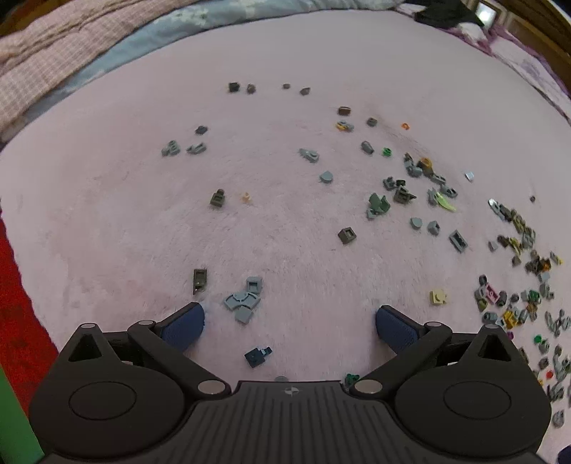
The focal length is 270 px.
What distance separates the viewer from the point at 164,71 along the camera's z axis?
10.54 inches

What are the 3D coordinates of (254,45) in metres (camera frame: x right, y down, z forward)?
(-0.058, -0.304, 0.323)

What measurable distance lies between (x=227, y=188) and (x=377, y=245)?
0.344ft

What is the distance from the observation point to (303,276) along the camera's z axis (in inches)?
5.85

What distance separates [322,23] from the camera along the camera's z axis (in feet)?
1.491

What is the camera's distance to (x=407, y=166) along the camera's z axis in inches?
7.93

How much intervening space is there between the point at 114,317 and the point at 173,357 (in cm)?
8.7

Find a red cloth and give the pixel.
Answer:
[18, 303]

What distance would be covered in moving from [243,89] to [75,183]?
0.188m

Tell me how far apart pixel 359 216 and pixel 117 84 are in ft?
1.152

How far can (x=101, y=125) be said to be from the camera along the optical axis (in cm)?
20.7

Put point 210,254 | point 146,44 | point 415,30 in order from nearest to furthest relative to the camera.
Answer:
point 210,254
point 146,44
point 415,30

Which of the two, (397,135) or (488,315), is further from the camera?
(397,135)

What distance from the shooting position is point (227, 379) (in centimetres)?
11.8

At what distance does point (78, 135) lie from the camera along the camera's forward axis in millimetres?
199

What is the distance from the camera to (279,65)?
0.280 metres

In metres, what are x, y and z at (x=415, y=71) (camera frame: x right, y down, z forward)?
(0.204, -0.286, 0.338)

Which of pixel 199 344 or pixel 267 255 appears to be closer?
pixel 199 344
